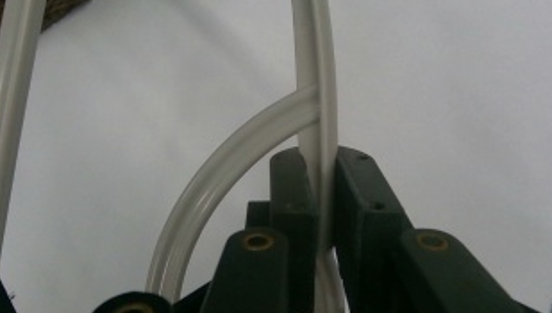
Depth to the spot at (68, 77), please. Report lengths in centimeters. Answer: 25.1
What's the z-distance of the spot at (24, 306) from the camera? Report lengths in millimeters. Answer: 206
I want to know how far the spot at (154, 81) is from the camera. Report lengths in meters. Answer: 0.242
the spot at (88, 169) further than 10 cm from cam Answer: yes
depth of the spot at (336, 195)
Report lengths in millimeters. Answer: 87
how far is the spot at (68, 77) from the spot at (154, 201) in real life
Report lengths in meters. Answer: 0.106
